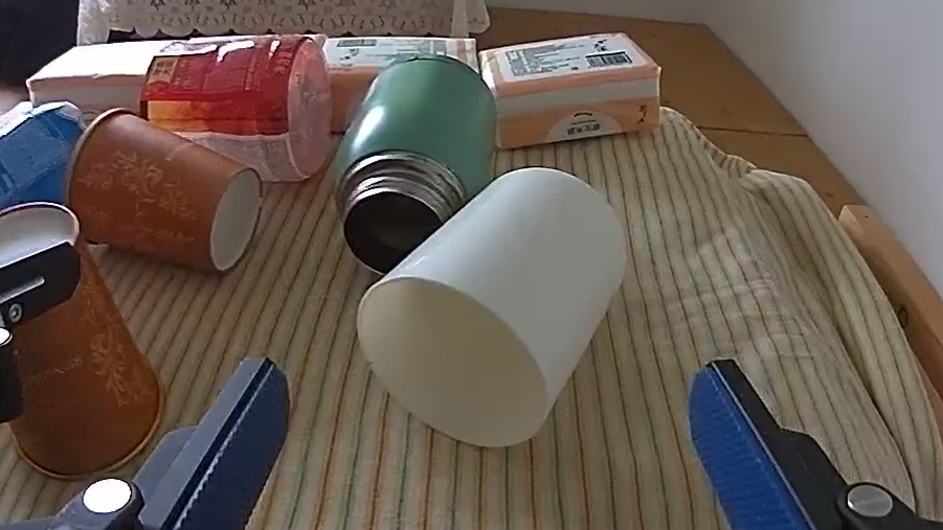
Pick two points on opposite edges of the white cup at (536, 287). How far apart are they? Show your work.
True size: about 11.2 cm
Endpoints: (402, 403), (616, 219)
Size in pixels = sqrt((616 - 402)^2 + (403 - 219)^2) = 282 px
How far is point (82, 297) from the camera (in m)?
0.185
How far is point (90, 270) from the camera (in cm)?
19.6
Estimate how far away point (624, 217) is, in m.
0.356
